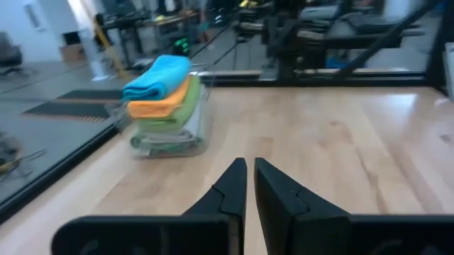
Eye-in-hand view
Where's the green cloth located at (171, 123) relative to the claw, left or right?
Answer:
left
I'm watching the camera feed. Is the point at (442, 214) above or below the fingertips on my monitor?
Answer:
below
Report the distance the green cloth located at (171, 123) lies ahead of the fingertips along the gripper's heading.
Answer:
roughly 26.3cm
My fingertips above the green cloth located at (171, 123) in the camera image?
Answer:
no
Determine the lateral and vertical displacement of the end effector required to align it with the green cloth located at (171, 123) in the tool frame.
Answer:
left: 10.6cm, down: 6.5cm
